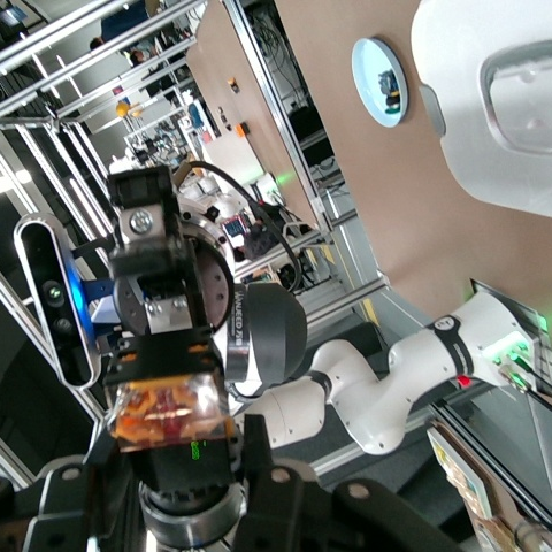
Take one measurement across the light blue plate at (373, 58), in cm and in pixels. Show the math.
Physical size ≈ 18.0 cm
Opposite edges: (366, 38), (395, 126)
Size in the image = √((395 − 366)² + (126 − 38)²) = 93 px
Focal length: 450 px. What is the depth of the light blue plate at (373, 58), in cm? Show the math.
Distance = focal length × physical size ÷ size in the image = 450 × 18.0 ÷ 93 = 87.1 cm
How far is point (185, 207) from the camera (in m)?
0.288
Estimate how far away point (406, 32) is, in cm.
76.6
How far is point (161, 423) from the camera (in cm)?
12.8
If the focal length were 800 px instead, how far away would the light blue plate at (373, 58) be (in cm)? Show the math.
Distance = focal length × physical size ÷ size in the image = 800 × 18.0 ÷ 93 = 154.8 cm
